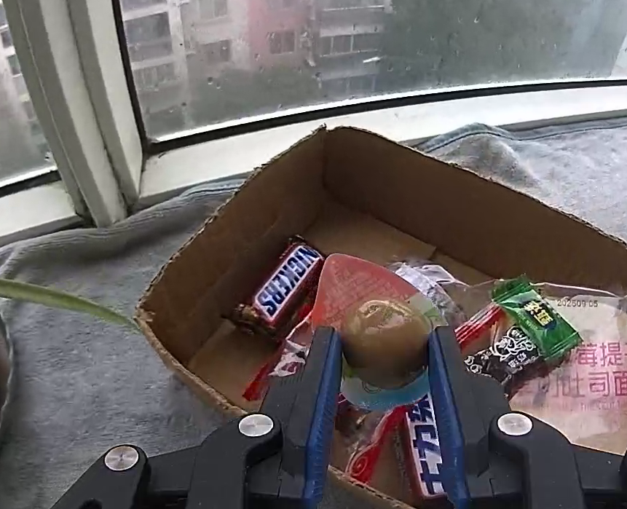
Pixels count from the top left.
How much more distant than the red lid at [345, 283] is the open cardboard box at [466, 207]? (Unit: centimetres) Digits only.
11.5
How far back from the lens is the spot at pixel [494, 175]? (Unit: centimetres) Digits only.
33.2
Where along the depth axis is the spot at pixel [610, 423], counting from the camera? (Unit: centimetres) Digits only.
16.0
Work out how far the spot at pixel [220, 331] is from the camera's viewpoint. (Unit: centimetres) Digits only.
24.4
Q: distance between the open cardboard box at [466, 207] and the red lid at [345, 283]? (Unit: centimetres) Digits only.
14.4
Tell me the distance between the camera and the spot at pixel [141, 167]. (Unit: centimetres) Digits only.
31.2
I'm trying to figure out if the spot at pixel [441, 172] or the spot at pixel [60, 1] is closer to the camera. Which?
spot at pixel [60, 1]
Does the gap between the lens and the spot at pixel [359, 1] exceed 14cm?
yes
